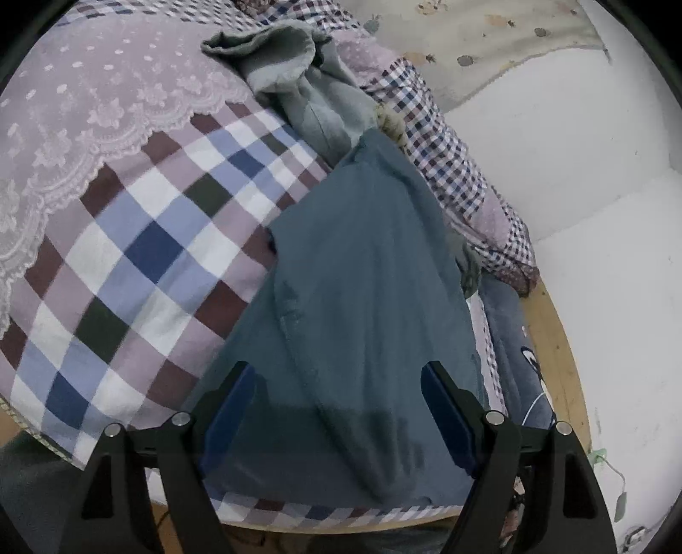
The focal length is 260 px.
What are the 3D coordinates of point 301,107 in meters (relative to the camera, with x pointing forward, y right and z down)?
(0.218, -0.036, -0.194)

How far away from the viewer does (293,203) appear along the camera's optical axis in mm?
179

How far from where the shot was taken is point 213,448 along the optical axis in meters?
0.06

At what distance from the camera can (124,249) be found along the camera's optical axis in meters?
0.09

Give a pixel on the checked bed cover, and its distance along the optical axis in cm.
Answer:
[128,256], 9.3 cm

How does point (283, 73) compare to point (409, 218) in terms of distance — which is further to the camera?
point (409, 218)

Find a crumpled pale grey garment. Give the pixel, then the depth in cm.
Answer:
(299,85), 20.7 cm

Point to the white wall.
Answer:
(596, 213)

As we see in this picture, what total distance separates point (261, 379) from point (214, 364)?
1.06 inches

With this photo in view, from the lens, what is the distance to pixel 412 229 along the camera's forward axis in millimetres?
281

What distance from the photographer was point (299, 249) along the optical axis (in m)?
0.16

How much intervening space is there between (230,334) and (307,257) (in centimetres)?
6.9

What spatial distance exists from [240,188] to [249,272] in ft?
0.18

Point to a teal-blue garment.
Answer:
[362,256]

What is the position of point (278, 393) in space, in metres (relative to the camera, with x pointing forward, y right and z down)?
(0.136, -0.032, 0.054)

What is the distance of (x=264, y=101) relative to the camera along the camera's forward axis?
19.7 centimetres

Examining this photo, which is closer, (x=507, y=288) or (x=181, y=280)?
(x=181, y=280)

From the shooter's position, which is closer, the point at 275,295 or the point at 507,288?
the point at 275,295

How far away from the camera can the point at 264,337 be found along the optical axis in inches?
5.40

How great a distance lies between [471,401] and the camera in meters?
0.08

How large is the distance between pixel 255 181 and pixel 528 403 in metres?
0.99

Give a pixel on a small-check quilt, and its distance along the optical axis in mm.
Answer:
(448, 162), 800 mm
